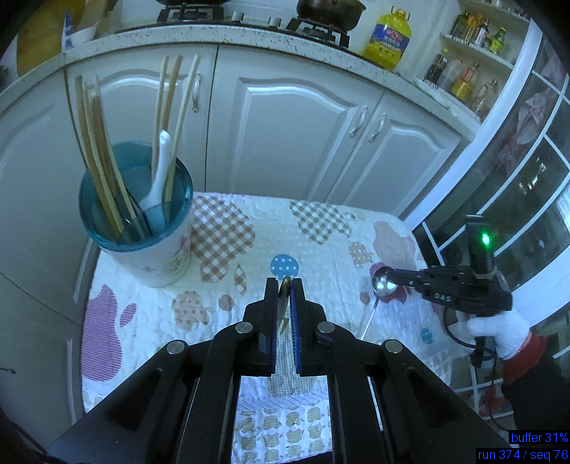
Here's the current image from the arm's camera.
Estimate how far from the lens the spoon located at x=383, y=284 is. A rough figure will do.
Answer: 11 in
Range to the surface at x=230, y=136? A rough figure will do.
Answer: 22 in
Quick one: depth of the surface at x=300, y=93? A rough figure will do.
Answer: 19 in
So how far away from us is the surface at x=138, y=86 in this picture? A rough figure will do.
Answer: 14 in
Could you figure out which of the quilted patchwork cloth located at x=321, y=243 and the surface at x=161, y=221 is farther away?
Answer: the quilted patchwork cloth located at x=321, y=243
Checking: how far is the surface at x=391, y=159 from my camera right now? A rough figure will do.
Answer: 27 in
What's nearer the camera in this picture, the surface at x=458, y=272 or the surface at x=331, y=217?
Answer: the surface at x=458, y=272
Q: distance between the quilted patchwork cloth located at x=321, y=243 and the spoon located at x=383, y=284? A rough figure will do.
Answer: 5 in
